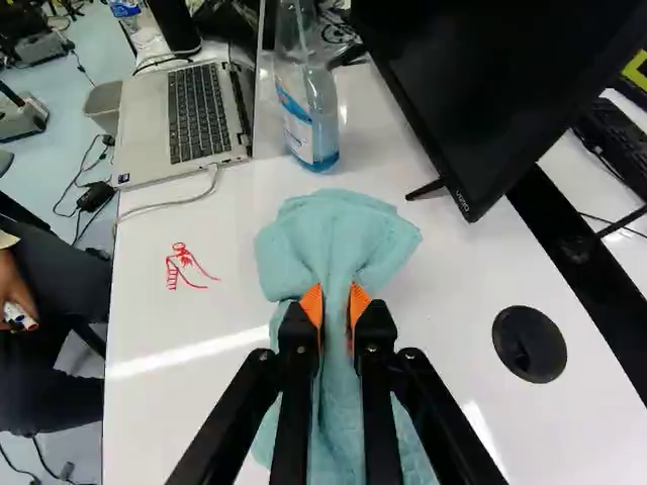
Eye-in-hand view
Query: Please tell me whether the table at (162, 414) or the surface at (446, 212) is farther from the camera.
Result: The surface at (446, 212).
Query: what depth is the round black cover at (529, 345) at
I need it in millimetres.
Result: 290 mm.
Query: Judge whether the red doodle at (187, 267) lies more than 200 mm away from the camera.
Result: Yes.
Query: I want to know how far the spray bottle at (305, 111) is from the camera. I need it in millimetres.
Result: 310 mm.
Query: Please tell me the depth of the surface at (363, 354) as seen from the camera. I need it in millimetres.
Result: 124 mm.
